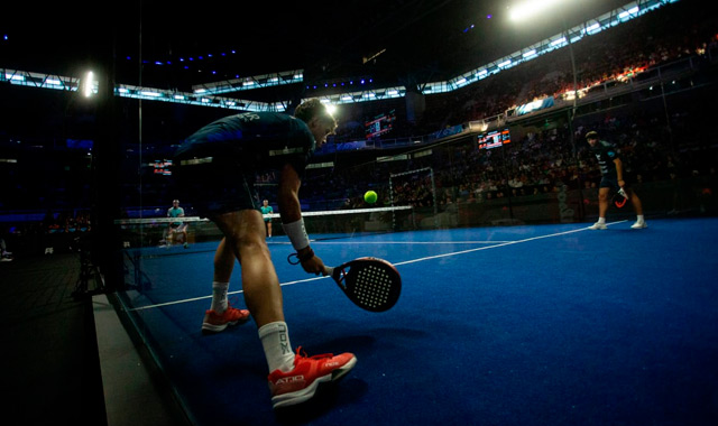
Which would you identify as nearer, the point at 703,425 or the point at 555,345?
the point at 703,425

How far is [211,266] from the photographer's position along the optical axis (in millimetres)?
4508

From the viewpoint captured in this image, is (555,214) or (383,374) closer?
(383,374)

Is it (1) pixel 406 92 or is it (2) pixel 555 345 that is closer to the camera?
(2) pixel 555 345

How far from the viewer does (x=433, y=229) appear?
10.6 metres

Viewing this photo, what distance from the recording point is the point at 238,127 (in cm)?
146

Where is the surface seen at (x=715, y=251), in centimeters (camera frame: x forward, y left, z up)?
(269, -302, -33)

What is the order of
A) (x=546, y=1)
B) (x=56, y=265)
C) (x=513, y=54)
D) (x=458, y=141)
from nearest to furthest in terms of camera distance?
(x=56, y=265) < (x=458, y=141) < (x=546, y=1) < (x=513, y=54)

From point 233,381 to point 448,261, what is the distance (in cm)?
280

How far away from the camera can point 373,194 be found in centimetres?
1174

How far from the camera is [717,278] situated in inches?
74.8

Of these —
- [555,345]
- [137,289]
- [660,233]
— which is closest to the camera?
[555,345]

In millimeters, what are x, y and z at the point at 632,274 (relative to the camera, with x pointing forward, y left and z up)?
(2234, -1920, -430)

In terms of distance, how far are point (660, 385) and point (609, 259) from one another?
2.38 m

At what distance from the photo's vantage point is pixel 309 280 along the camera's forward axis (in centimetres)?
313

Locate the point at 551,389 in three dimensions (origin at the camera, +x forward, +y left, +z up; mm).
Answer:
(927, -561, -515)

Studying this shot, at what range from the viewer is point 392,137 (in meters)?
26.8

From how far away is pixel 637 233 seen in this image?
4.46m

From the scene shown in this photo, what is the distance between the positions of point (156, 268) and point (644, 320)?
355 centimetres

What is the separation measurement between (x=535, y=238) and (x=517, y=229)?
2.74 metres

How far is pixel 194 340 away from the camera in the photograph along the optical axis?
1702 mm

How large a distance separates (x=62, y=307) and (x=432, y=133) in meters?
25.3

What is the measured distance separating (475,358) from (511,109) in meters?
23.2
